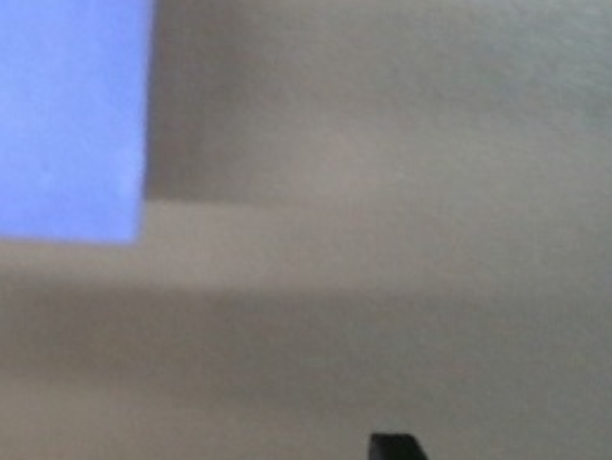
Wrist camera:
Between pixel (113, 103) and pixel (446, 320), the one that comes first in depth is pixel (113, 103).
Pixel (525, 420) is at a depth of 270 mm.
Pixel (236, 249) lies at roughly 247 mm from the camera.
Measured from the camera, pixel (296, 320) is 253 mm away.
